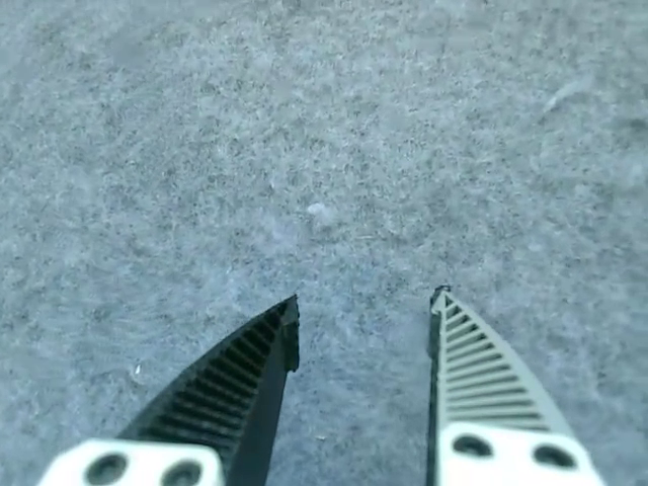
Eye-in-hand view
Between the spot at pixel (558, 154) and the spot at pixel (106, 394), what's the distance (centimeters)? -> ~16.9 centimeters
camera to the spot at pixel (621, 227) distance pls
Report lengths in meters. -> ~0.135 meters
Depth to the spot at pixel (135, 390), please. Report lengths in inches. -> ~6.2 inches
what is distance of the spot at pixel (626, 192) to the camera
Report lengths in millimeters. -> ~136 millimeters
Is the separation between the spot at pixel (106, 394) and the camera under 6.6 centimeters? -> no
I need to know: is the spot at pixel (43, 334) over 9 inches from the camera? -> no
